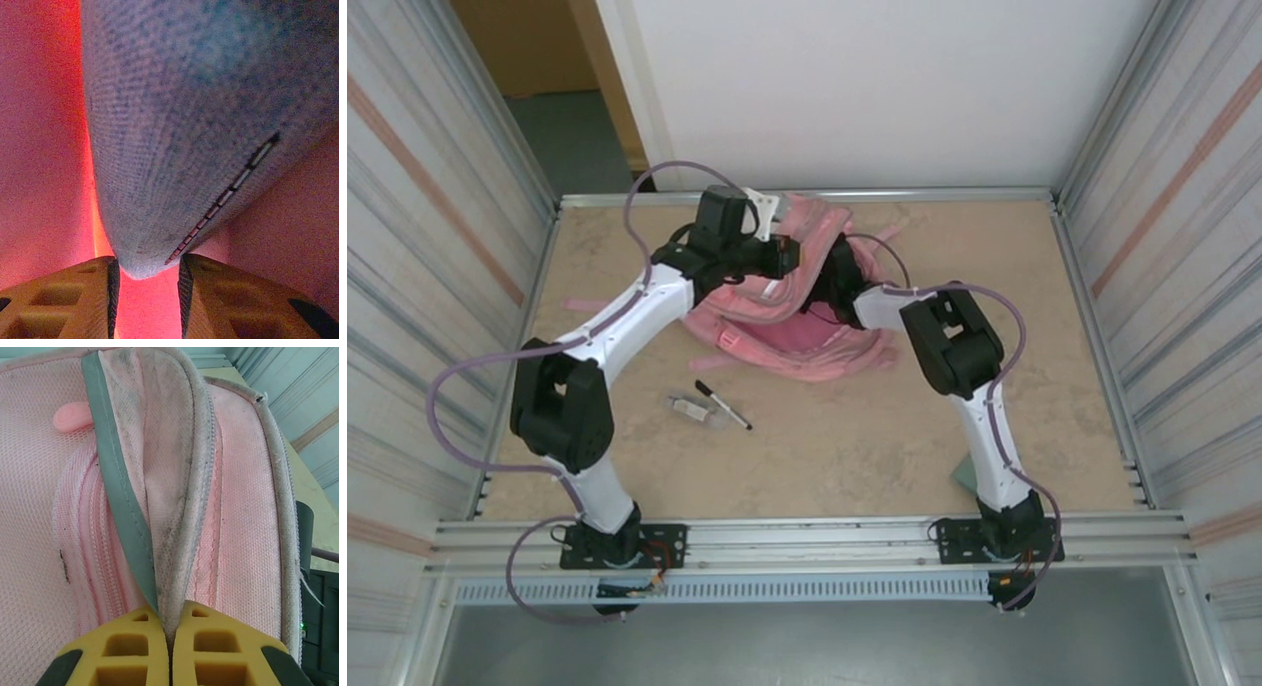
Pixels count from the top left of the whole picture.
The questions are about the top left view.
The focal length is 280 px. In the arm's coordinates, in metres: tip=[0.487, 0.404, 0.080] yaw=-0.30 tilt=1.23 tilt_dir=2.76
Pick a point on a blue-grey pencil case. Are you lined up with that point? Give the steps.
Blue-grey pencil case: at (206, 113)
Where the gripper would land, going straight down: (150, 268)
Gap right in the picture ≈ 0.027 m
Gap up in the picture ≈ 0.056 m
Picture right, in the arm's axes = (cos(yaw), sin(yaw)) = (cos(-0.30), sin(-0.30)) = (0.955, -0.296)
Picture up, in the arm's axes = (-sin(yaw), cos(yaw)) = (0.296, 0.955)
Move = gap right * picture right + gap up * picture up = 0.027 * (0.955, -0.296) + 0.056 * (0.296, 0.955) = (0.042, 0.045) m
New position = tip + move = (0.487, 0.404) + (0.042, 0.045) = (0.529, 0.449) m
Length of the move = sqrt(0.042^2 + 0.045^2) = 0.062 m
Lined up (within 0.02 m)? 0.062 >= 0.02, so no
